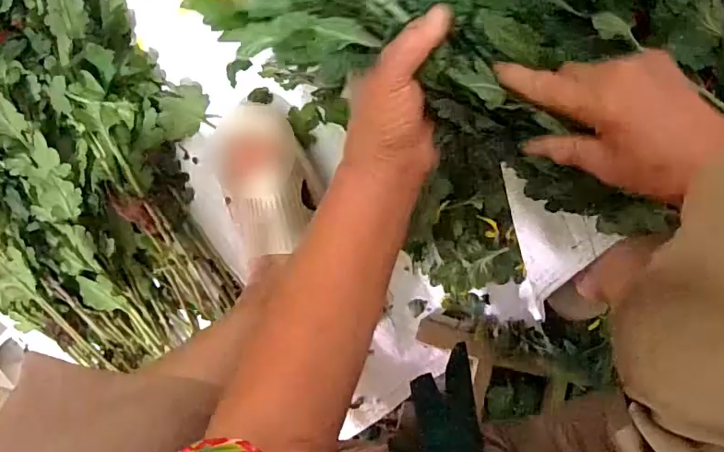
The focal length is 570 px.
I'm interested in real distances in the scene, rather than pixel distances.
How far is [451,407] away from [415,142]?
16.54 inches

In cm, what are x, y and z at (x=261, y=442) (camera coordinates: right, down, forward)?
(-6.7, 14.6, 36.1)

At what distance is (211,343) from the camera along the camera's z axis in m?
0.496

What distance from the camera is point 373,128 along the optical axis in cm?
36.5

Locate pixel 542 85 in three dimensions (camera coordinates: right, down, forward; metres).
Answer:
(0.116, -0.090, 0.346)

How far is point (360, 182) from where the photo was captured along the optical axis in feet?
1.217

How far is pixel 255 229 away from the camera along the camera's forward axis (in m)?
0.591

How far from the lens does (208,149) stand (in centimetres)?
62.1

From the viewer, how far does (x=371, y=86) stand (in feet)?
1.190

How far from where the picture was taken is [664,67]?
31.9cm

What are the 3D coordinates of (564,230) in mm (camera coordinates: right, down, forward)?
(184, 6, 496)

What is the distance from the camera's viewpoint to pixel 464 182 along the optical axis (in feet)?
1.939

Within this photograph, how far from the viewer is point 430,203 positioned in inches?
23.68
